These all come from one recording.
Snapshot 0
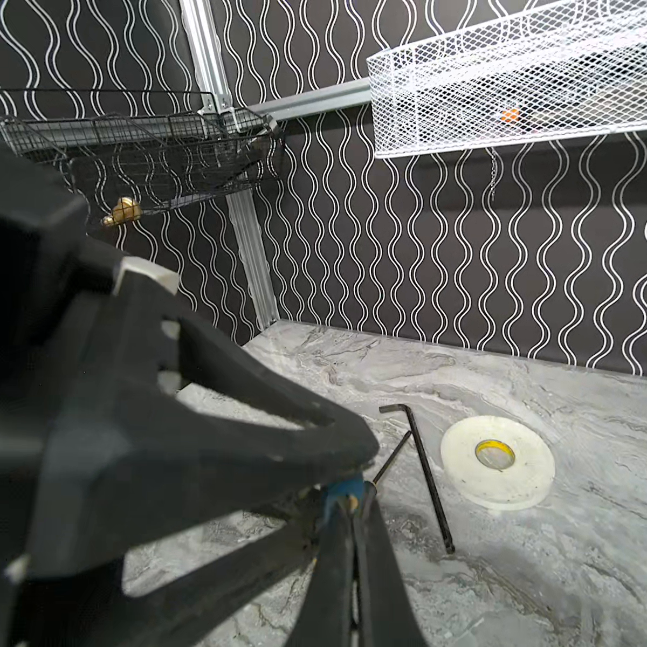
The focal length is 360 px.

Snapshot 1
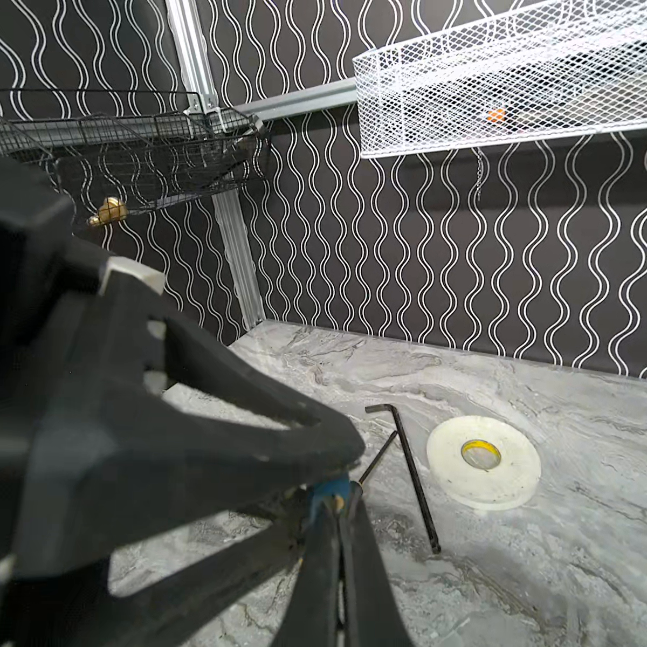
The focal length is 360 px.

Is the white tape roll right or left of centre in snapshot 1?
right

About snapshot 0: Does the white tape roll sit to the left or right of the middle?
right

